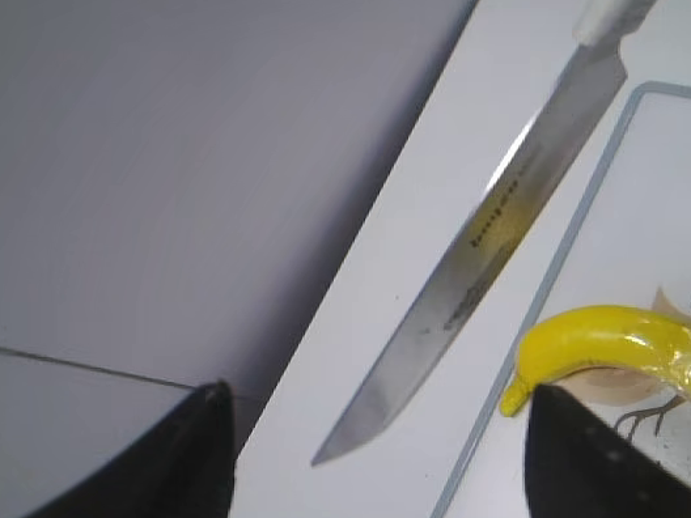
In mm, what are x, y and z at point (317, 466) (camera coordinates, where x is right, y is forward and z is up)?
(-21, 474, -153)

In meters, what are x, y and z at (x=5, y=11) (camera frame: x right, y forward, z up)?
(-0.178, 0.347, 0.130)

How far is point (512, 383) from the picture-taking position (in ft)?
1.31

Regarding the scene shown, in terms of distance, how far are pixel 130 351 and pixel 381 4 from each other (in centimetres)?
32.7

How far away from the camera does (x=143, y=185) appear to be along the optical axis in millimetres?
440

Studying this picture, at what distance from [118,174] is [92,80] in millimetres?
63

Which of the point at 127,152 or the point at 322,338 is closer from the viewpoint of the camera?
the point at 127,152

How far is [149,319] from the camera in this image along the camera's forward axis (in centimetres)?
48.8

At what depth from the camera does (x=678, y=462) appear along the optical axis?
343mm

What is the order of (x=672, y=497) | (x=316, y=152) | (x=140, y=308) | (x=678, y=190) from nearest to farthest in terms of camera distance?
(x=672, y=497)
(x=678, y=190)
(x=140, y=308)
(x=316, y=152)

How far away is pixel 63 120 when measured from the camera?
38.9 cm

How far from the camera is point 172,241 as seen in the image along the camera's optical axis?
0.47 metres

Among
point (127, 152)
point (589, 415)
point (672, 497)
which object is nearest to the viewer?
point (672, 497)

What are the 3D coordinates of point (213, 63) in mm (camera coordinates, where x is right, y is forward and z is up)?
(-88, 435, 131)

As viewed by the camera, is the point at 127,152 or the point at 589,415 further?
the point at 127,152

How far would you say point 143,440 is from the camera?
9.6 centimetres

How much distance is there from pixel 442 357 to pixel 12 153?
0.973 ft

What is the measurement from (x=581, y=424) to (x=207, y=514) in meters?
0.06

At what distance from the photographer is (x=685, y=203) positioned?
1.251 ft

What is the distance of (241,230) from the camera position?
0.51 meters

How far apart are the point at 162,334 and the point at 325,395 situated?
0.13 m

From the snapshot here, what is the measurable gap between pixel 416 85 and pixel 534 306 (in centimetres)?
23.7
